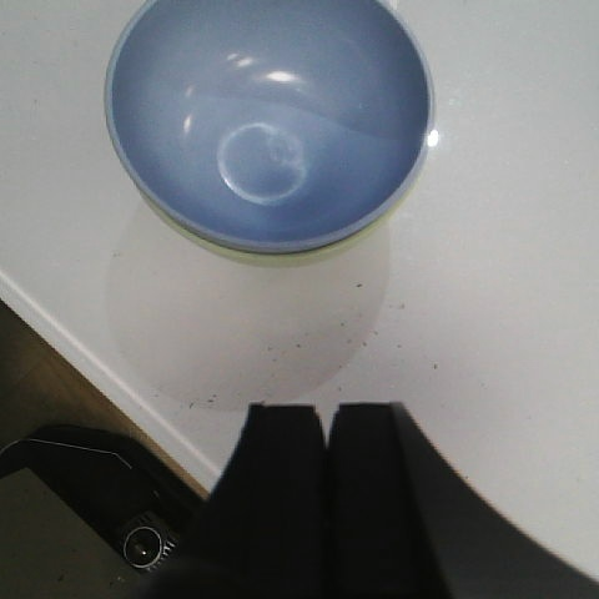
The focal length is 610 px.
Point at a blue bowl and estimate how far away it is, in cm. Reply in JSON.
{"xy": [267, 119], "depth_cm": 32.0}
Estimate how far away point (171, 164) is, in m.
0.287
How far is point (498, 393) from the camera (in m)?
0.290
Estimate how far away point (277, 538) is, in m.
0.079
